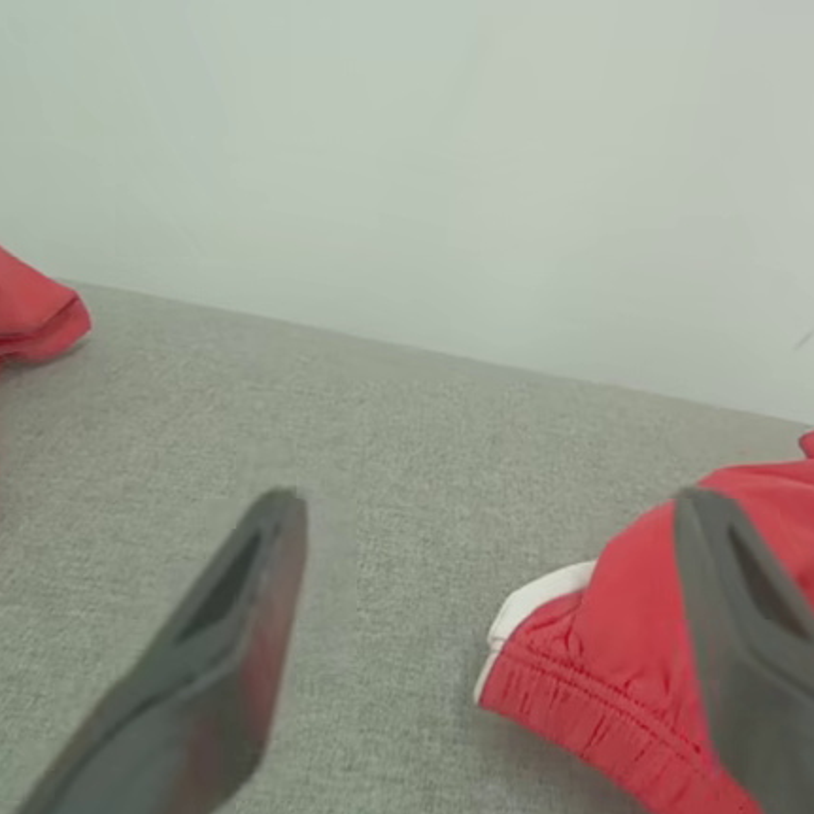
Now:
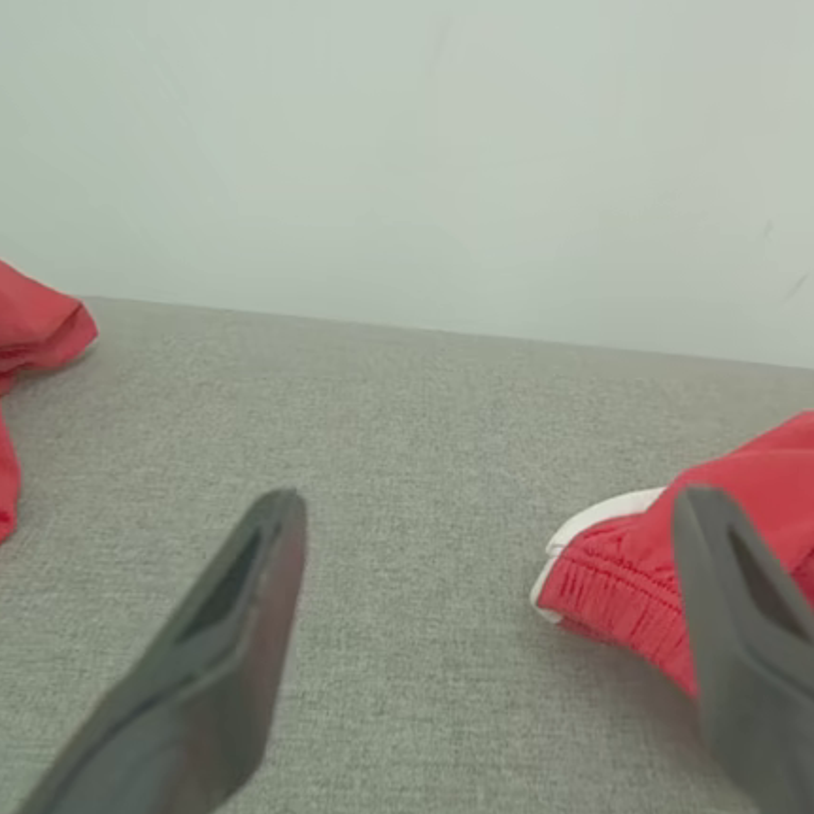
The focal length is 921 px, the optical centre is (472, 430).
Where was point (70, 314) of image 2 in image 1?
[64, 306]
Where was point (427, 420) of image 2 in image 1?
[423, 451]
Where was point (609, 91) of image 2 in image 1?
[635, 127]
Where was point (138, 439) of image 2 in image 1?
[122, 444]
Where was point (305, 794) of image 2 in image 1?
out of view
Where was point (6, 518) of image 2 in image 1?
out of view
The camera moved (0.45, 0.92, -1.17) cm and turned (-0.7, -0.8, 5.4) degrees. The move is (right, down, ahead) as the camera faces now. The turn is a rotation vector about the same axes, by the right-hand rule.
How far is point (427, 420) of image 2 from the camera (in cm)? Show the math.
Same point in image 1: (423, 451)
Lens distortion: small
Without the rotation = (423, 451) rotated by (0.7, 0.8, -5.4) degrees = (438, 444)
Disparity in y = 444 - 420 = 24 px
Pixels from centre = 444 - 430 = 14 px
Depth = (focal length * move down - pixels from centre * move ahead) / disparity = (921 * 0.92 - 14 * (-1.17)) / 24 = (847.32 - (-16.38)) / 24 = 863.7 / 24 = 36.0 cm
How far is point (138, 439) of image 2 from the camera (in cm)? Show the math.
Same point in image 1: (122, 444)
Lens distortion: small
Without the rotation = (122, 444) rotated by (0.7, 0.8, -5.4) degrees = (139, 465)
Disparity in y = 465 - 439 = 26 px
Pixels from centre = 465 - 430 = 35 px
Depth = (focal length * move down - pixels from centre * move ahead) / disparity = (921 * 0.92 - 35 * (-1.17)) / 26 = (847.32 - (-40.95)) / 26 = 888.27 / 26 = 34.2 cm
